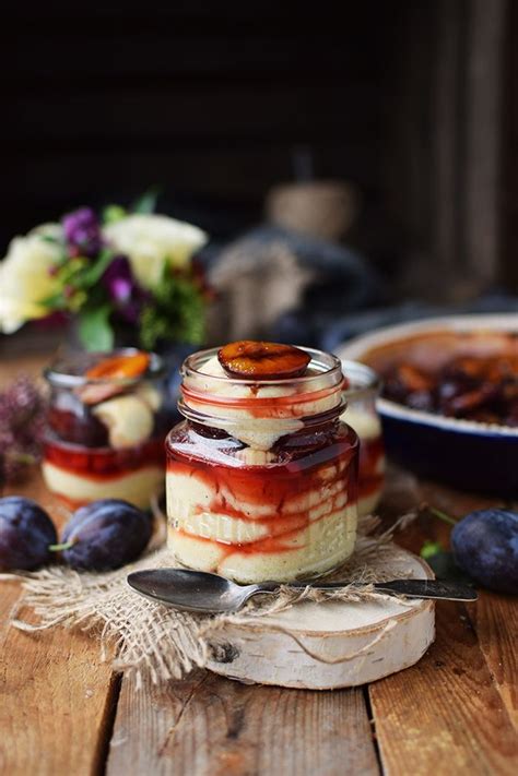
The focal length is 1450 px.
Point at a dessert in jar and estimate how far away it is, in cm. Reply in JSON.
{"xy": [262, 465], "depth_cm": 58.5}
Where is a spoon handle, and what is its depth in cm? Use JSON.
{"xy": [393, 588], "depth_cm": 58.8}
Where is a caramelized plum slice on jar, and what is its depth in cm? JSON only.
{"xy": [262, 360], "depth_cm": 59.0}
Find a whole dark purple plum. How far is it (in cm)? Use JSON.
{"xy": [105, 535], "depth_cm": 64.8}
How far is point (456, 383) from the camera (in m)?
0.795
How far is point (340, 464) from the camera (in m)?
0.604
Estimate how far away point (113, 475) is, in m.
0.727
